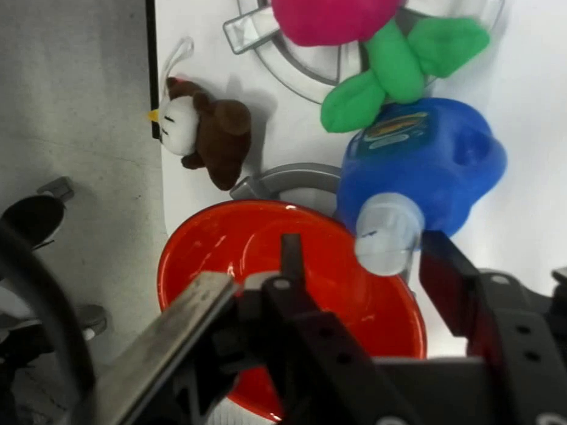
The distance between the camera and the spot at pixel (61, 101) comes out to 95 centimetres.
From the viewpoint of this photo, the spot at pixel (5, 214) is 85 centimetres away.
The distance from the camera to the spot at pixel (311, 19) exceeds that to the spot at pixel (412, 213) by 3 centimetres.
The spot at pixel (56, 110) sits 96 centimetres from the camera.
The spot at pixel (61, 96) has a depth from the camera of 94 centimetres.
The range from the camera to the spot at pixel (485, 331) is 10 centimetres.
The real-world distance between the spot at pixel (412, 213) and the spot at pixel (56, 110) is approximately 98 centimetres.
